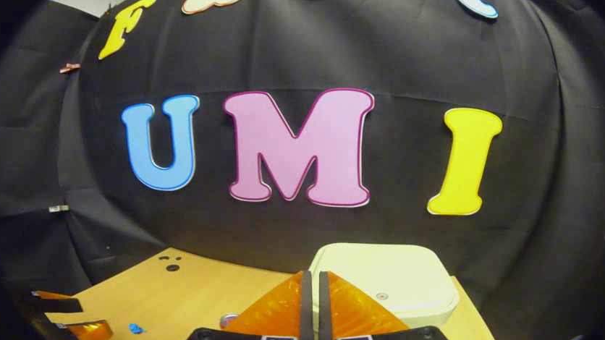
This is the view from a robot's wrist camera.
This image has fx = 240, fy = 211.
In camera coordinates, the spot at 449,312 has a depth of 17.4 cm.
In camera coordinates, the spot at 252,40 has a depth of 47.5 cm.
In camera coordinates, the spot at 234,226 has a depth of 64.8 cm.
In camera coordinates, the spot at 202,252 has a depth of 77.2 cm.
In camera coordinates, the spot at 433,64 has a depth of 41.1 cm.
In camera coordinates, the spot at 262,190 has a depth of 57.2 cm.
